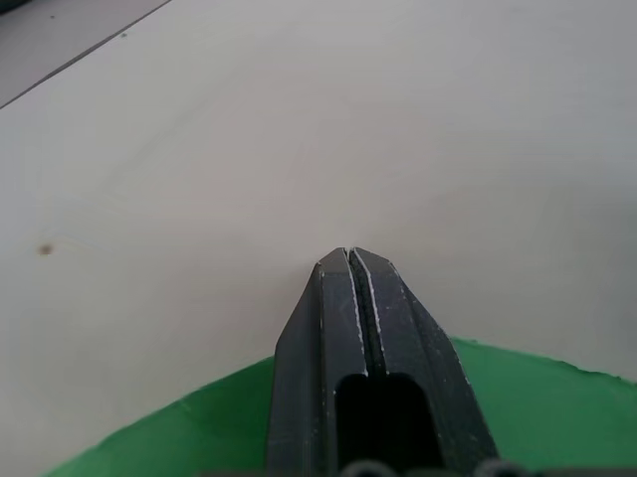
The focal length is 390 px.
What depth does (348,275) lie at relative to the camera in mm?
74

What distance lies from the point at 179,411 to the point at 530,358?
0.073 m

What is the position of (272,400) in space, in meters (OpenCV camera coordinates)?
(-0.007, 0.024, 0.058)

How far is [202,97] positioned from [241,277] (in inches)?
3.16

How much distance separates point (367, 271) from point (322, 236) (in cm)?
3.7

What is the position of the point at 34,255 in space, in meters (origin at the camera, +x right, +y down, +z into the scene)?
(-0.086, 0.006, 0.116)

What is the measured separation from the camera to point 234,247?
110 mm

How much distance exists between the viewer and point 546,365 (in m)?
0.081

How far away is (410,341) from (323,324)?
0.014 meters

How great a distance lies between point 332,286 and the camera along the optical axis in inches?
2.81

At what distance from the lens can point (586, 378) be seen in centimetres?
8.0

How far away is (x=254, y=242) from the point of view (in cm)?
11.1

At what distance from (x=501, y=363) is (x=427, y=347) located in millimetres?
29

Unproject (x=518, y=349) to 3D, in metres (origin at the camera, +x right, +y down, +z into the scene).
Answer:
(0.043, 0.024, 0.084)

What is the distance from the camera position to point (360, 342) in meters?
0.063

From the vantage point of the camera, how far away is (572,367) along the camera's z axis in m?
0.082

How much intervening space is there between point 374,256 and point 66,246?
0.309 ft

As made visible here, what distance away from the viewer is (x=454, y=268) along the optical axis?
102mm
